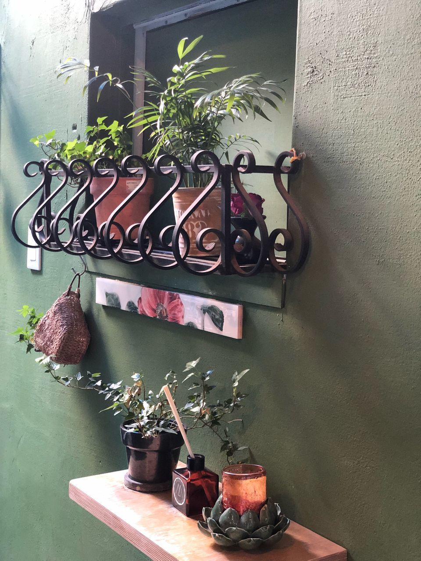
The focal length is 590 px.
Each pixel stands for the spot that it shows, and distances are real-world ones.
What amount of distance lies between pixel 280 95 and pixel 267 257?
39 centimetres

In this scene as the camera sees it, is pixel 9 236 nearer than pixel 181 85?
No

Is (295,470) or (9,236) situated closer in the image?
(295,470)

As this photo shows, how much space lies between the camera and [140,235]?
107 cm

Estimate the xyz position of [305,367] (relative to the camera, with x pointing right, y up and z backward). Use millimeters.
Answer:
(163, -150, -1020)

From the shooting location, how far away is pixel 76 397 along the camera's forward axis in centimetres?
168

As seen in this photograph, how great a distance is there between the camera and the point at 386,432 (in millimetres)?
888

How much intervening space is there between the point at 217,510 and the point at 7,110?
58.9 inches

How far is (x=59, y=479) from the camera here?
1770mm

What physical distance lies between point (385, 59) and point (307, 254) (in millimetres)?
325

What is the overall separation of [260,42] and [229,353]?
2.14 feet

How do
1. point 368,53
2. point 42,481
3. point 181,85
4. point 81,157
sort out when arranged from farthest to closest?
point 42,481, point 81,157, point 181,85, point 368,53

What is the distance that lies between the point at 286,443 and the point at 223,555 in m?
0.23

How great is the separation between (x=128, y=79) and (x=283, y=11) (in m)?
0.56

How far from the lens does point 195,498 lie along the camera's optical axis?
1047mm

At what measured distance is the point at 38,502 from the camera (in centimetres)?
187

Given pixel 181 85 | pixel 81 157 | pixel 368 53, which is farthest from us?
pixel 81 157

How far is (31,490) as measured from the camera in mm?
1897

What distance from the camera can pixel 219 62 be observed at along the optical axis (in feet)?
4.40

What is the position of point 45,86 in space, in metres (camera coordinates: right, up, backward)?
(-0.49, 0.58, -1.76)

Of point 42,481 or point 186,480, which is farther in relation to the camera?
point 42,481

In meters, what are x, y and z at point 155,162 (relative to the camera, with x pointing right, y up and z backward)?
(-0.10, 0.21, -1.05)

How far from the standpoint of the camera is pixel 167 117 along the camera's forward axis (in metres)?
1.21
